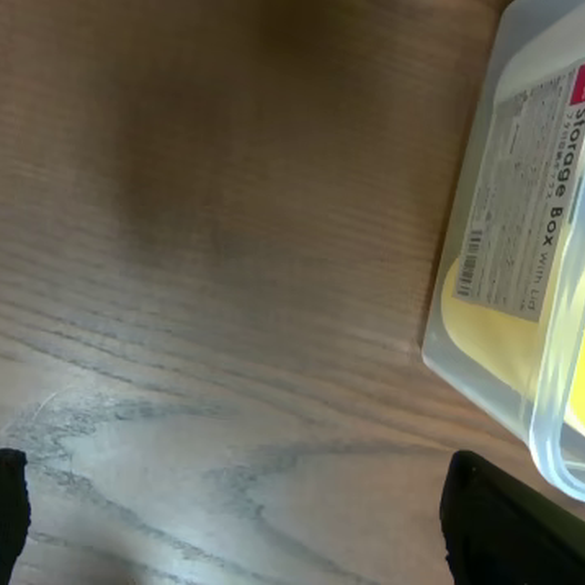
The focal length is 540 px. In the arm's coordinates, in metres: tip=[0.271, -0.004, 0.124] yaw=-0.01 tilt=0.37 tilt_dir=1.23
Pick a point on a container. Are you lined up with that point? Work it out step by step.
Container: at (571, 325)
Spot straight below the gripper: (195, 340)
Offset right in the picture ≈ 0.097 m
Offset up in the picture ≈ 0.022 m
Picture right, in the arm's axes = (cos(yaw), sin(yaw)) = (cos(-0.01), sin(-0.01)) = (1.000, -0.010)
Picture up, in the arm's axes = (-sin(yaw), cos(yaw)) = (0.010, 1.000)
Move = offset right * picture right + offset up * picture up = 0.097 * (1.000, -0.010) + 0.022 * (0.010, 1.000) = (0.097, 0.021) m
Goal = tip + move = (0.271, -0.004) + (0.097, 0.021) = (0.368, 0.017) m
Length of the move = sqrt(0.097^2 + 0.021^2) = 0.099 m
Lined up (within 0.02 m)? 0.099 >= 0.02, so no
